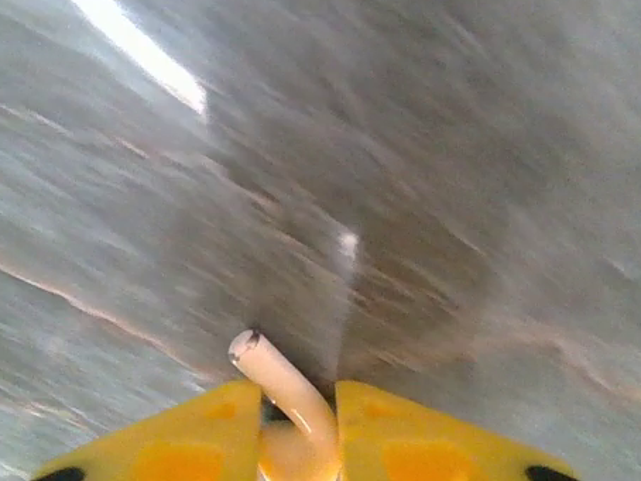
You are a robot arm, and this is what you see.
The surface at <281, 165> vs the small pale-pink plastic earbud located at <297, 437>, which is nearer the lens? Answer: The surface at <281, 165> is the nearer one.
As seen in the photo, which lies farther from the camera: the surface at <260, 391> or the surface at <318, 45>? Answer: The surface at <260, 391> is further away.
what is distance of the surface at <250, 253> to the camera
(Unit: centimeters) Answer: It's 8.0 centimeters away.
